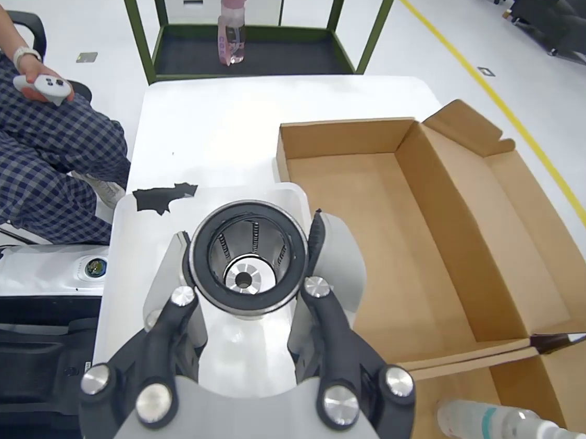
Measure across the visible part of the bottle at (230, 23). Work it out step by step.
Real size ≈ 8.3 cm
Edge pixels: (218, 23), (243, 24)
Apparent size = √((243 − 218)² + (24 − 23)²) = 25 px
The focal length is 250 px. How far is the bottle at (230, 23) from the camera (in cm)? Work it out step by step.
Distance from the camera = focal length × real size ÷ apparent size = 250 × 8.3 ÷ 25 = 83.0 cm
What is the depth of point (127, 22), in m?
1.79
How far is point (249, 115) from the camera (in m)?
0.46
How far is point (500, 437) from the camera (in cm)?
16.8
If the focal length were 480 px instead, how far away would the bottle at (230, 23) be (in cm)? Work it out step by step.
Distance from the camera = focal length × real size ÷ apparent size = 480 × 8.3 ÷ 25 = 159.4 cm
